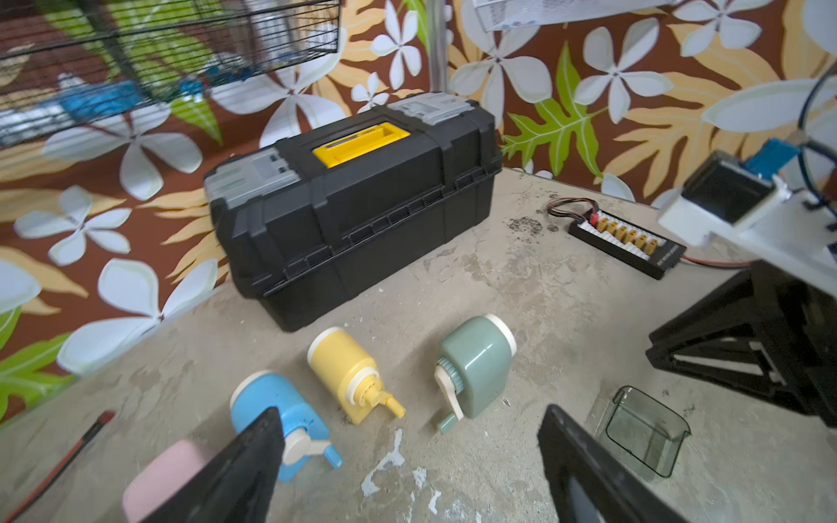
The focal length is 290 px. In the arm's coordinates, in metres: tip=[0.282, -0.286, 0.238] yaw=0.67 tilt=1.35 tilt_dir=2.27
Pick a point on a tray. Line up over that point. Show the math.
Tray: pixel (645, 434)
Where the gripper would land: below the image
Error right in the image ≈ 0.199 m
Error up in the image ≈ 0.074 m
Image right, in the arm's axes = (cos(yaw), sin(yaw)) = (cos(0.67), sin(0.67)) = (0.784, 0.621)
Image up, in the arm's axes = (-sin(yaw), cos(yaw)) = (-0.621, 0.784)
Move = error right × image right + error up × image up = 0.199 × (0.784, 0.621) + 0.074 × (-0.621, 0.784) = (0.110, 0.182) m
New position = tip + move = (0.282, -0.286) + (0.110, 0.182) = (0.392, -0.104) m
Distance to move = √(0.110² + 0.182²) = 0.213 m
Lined up before moving (within 0.02 m)? 0.213 ≥ 0.02, so no
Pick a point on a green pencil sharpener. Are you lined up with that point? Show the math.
Green pencil sharpener: pixel (476, 362)
Where the gripper would land: below the image
Error right in the image ≈ 0.040 m
Error up in the image ≈ 0.106 m
Image right, in the arm's axes = (cos(yaw), sin(yaw)) = (cos(0.67), sin(0.67)) = (0.784, 0.621)
Image up, in the arm's axes = (-sin(yaw), cos(yaw)) = (-0.621, 0.784)
Move = error right × image right + error up × image up = 0.040 × (0.784, 0.621) + 0.106 × (-0.621, 0.784) = (-0.034, 0.108) m
New position = tip + move = (0.282, -0.286) + (-0.034, 0.108) = (0.248, -0.178) m
Distance to move = √((-0.034)² + 0.108²) = 0.113 m
Lined up (within 0.02 m)? 0.113 ≥ 0.02, so no
